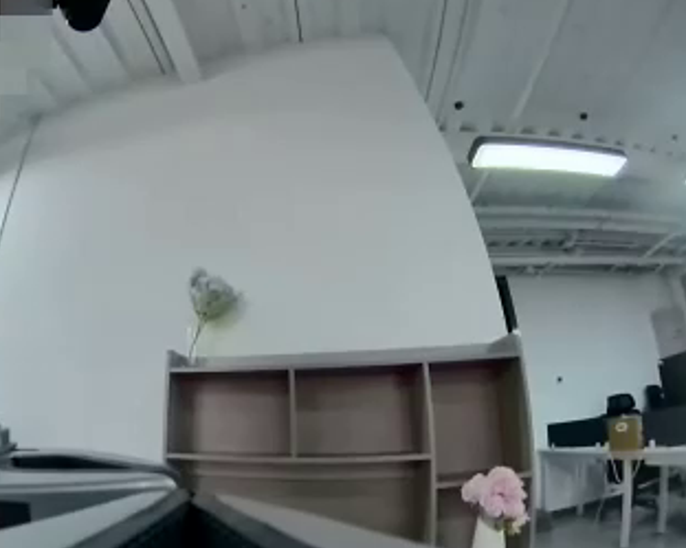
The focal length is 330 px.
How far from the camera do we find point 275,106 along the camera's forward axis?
1.38 meters

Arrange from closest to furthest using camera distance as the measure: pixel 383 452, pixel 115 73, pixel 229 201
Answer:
pixel 383 452 → pixel 229 201 → pixel 115 73

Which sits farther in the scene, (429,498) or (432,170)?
(432,170)

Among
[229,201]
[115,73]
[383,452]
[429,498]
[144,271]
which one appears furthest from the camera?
[115,73]

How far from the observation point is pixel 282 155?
4.093 ft

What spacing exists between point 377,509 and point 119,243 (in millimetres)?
1209

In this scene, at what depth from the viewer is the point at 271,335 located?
94.1cm

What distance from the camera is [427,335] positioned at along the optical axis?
0.99 m

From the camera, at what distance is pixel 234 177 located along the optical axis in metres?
1.19

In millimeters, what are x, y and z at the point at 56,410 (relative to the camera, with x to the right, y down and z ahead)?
(-919, 439, 745)

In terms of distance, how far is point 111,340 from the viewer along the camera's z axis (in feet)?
2.87

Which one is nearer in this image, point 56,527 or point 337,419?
point 56,527

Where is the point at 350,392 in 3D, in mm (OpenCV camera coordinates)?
(32, 311, 879)

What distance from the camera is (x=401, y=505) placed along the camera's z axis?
0.77 m

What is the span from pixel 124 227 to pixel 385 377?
104.6 centimetres

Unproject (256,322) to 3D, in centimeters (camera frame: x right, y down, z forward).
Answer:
(-24.9, 14.0, 95.3)

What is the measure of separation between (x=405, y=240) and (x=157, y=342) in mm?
848

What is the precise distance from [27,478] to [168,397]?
715 millimetres

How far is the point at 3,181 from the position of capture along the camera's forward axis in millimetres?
1166

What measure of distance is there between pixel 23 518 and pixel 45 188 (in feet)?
5.70

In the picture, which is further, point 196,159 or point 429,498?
point 196,159

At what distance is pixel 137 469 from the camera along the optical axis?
10.4 centimetres

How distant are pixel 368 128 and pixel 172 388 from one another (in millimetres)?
1173
